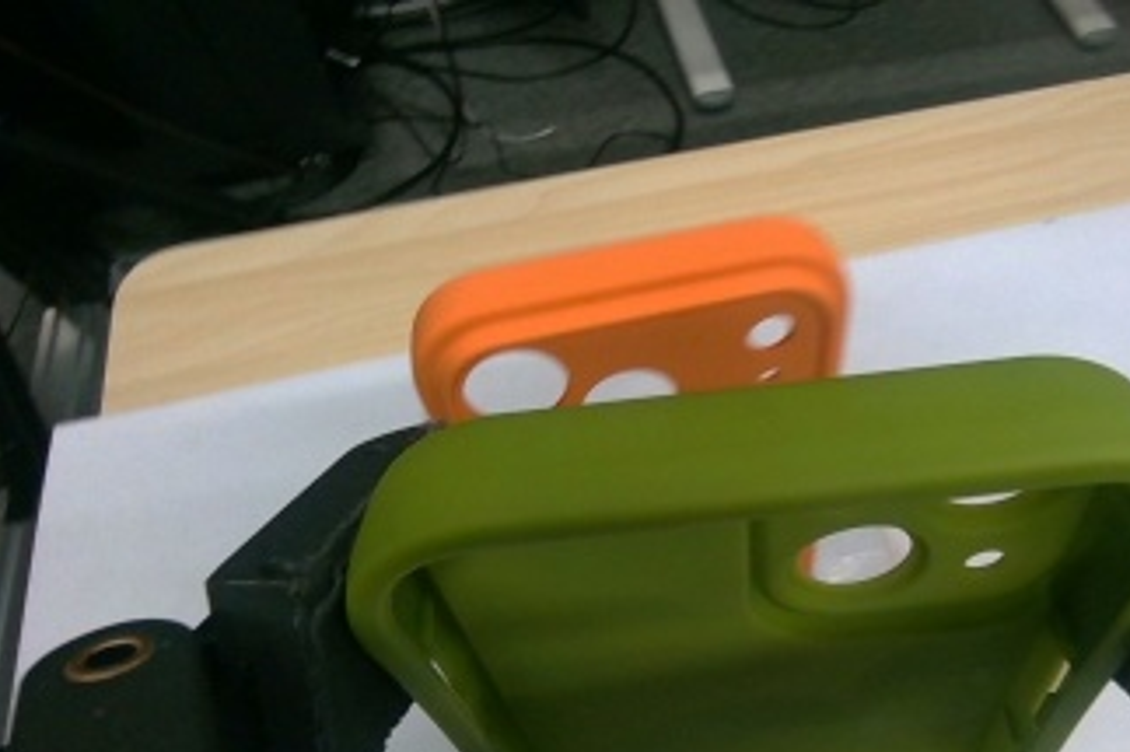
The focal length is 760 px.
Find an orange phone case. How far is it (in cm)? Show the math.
Location: (641, 330)
Opposite edges: (413, 340), (848, 291)
Size in the image = sqrt((848 - 413)**2 + (340 - 291)**2) = 438 px
True size ~ 7.0 cm
Distance = focal length * true size / size in the image = 760 * 7.0 / 438 = 12.1 cm
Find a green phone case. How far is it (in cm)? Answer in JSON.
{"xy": [781, 578], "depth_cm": 7.8}
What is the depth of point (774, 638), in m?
0.08
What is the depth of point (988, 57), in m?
1.36
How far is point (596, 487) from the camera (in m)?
0.06
